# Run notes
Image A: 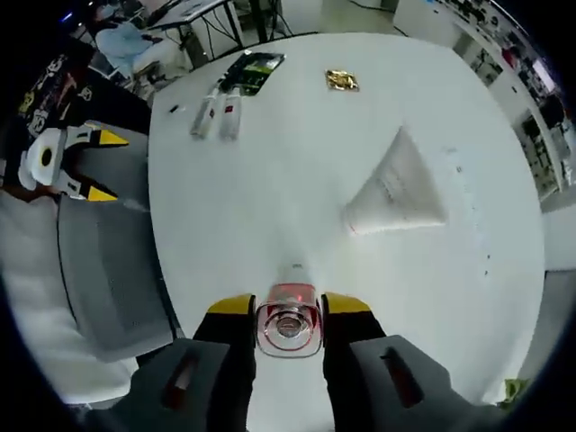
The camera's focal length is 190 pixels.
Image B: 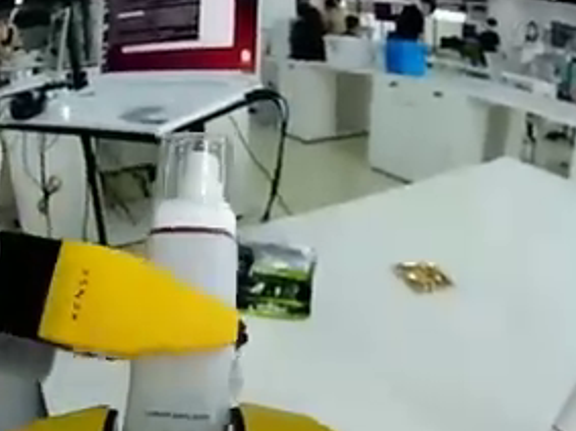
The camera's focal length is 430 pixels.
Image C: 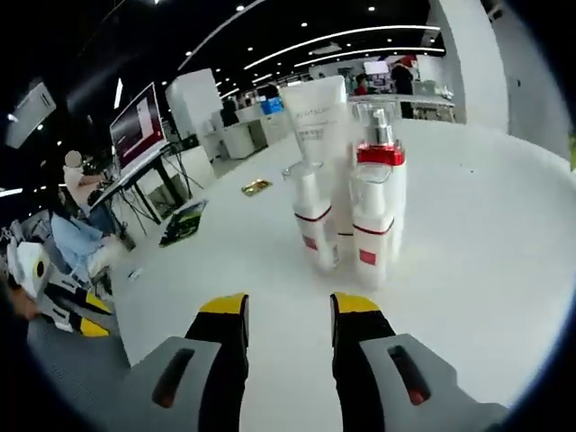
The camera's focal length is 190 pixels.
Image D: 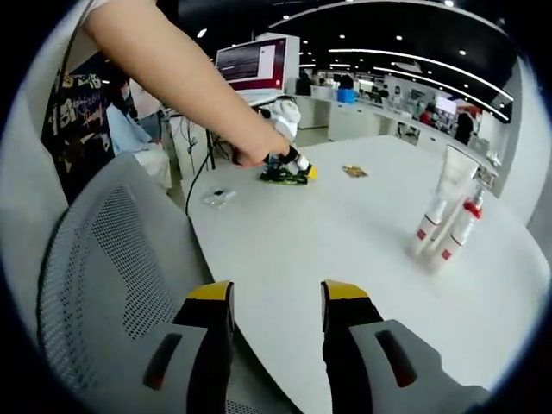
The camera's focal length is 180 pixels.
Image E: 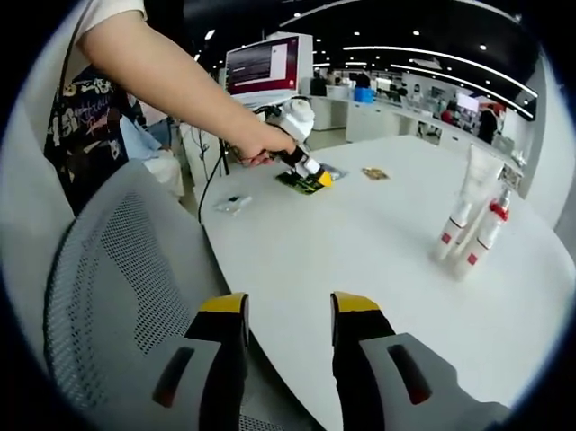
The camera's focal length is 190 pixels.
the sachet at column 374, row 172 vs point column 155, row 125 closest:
The sachet at column 374, row 172
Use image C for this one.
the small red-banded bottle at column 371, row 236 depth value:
13.1 centimetres
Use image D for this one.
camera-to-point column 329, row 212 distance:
34.6 centimetres
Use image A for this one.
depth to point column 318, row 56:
33.0 centimetres
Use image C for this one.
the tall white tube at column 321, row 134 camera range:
14.9 centimetres
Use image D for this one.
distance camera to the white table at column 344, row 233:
30.2 centimetres
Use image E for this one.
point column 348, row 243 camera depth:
29.0 centimetres
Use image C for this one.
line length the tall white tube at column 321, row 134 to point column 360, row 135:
3.4 centimetres
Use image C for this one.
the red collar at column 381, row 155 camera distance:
12.1 centimetres
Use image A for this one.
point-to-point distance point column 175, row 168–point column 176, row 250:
15.0 centimetres
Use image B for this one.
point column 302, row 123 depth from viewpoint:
391.8 centimetres
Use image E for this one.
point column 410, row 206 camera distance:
36.3 centimetres
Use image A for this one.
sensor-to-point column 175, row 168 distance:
30.3 centimetres
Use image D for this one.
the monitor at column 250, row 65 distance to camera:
55.6 centimetres
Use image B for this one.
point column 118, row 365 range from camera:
34.7 centimetres
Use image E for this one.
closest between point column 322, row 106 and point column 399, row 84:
Point column 322, row 106
